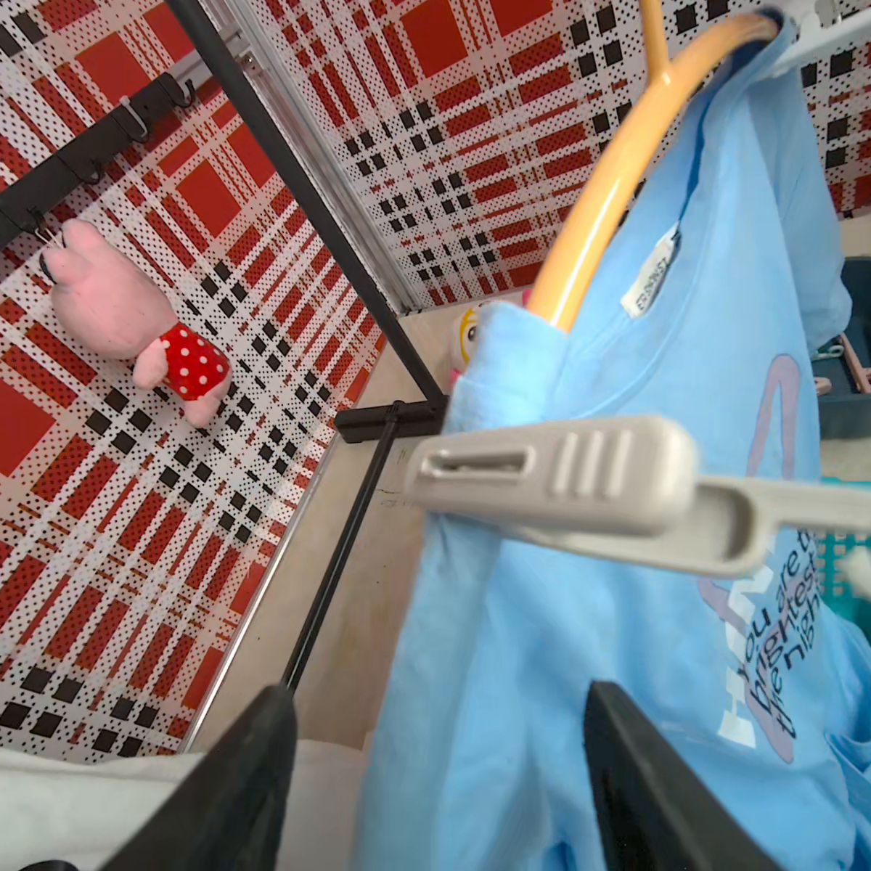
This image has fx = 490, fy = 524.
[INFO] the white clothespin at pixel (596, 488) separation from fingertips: 5.9 cm
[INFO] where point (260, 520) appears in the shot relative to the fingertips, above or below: above
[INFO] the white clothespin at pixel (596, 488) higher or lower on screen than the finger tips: higher
